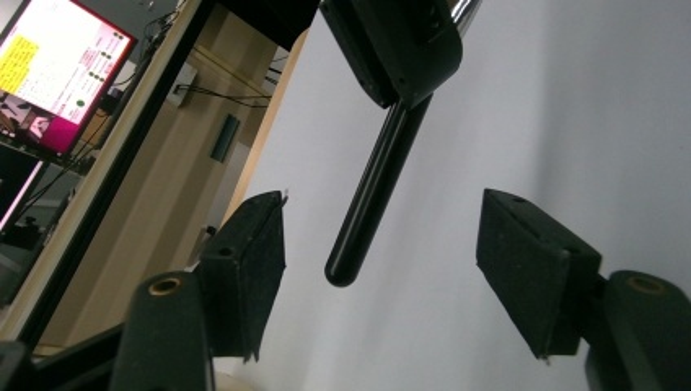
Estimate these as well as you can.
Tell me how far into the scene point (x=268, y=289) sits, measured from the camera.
approx. 8.8 centimetres

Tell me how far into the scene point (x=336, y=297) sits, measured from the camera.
approx. 24.0 centimetres

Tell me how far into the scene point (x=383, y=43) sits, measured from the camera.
approx. 10.0 centimetres

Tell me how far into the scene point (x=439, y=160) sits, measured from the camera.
approx. 22.4 centimetres

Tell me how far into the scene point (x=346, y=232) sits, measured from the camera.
approx. 12.5 centimetres

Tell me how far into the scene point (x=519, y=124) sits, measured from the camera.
approx. 19.2 centimetres

